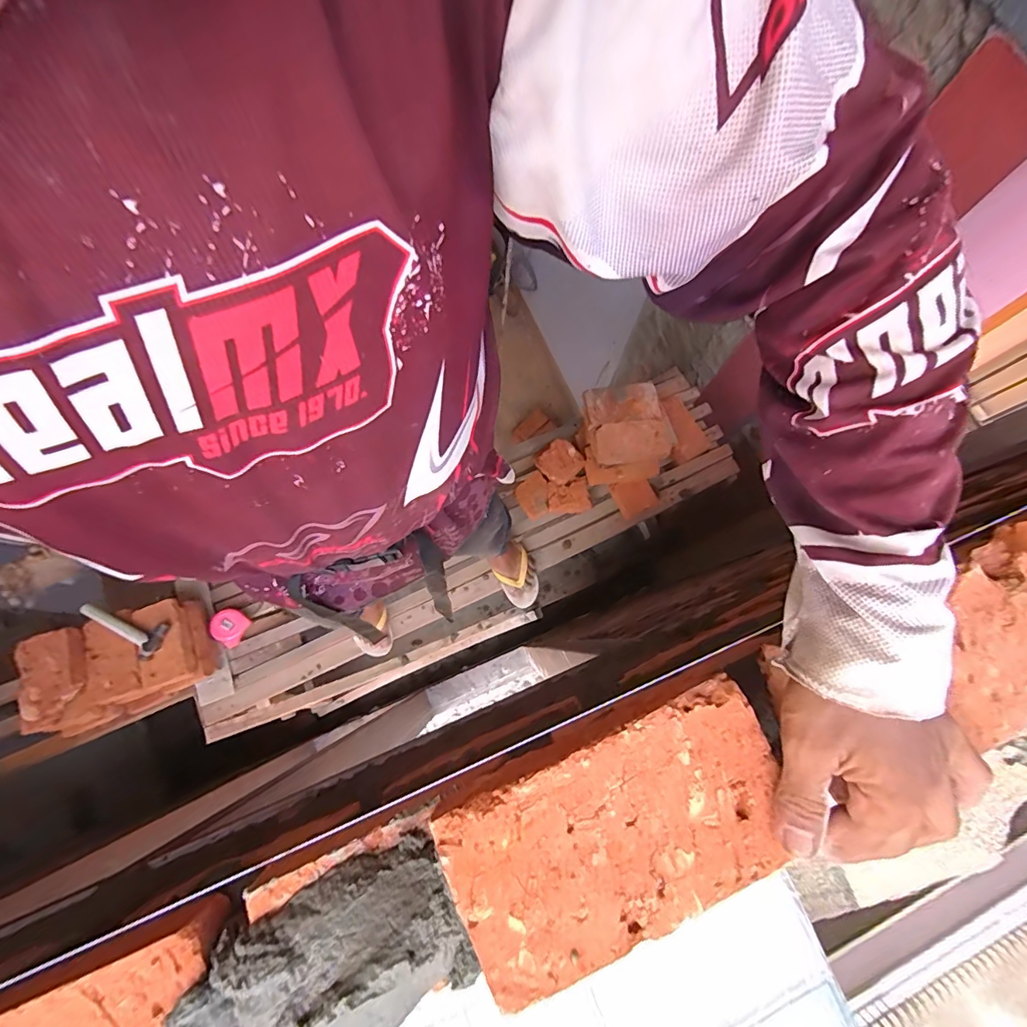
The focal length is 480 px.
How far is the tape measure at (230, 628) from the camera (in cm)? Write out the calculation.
Endpoints: (241, 610), (216, 641)
Actual size: about 10.8 cm
Size in pixels = sqrt((241 - 216)^2 + (641 - 610)^2) = 40 px
Depth = focal length * actual size / size in pixels = 480 * 10.8 / 40 = 129.6 cm
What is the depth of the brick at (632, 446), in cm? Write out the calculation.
Endpoints: (590, 447), (676, 438)
Actual size: about 23.1 cm
Size in pixels = sqrt((676 - 590)^2 + (447 - 438)^2) = 86 px
Depth = focal length * actual size / size in pixels = 480 * 23.1 / 86 = 128.9 cm
